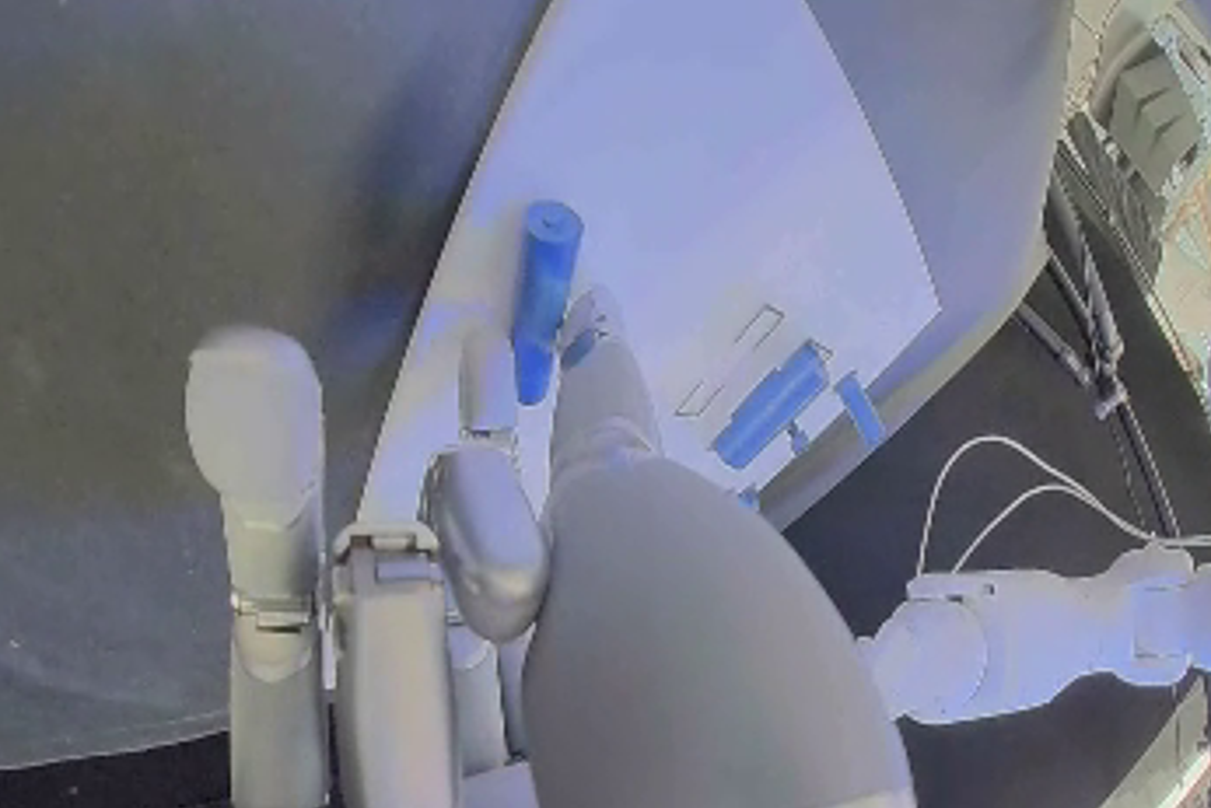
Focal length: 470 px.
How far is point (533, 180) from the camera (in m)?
0.100
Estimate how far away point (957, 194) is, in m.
0.189
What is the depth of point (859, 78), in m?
0.112
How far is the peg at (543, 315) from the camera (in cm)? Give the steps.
Actual size ≈ 5.0 cm
Opposite edges: (535, 405), (555, 200)
Apparent size = √((555 - 535)² + (405 - 200)²) = 206 px
Distance = focal length · actual size / apparent size = 470 · 5.0 / 206 = 11.4 cm
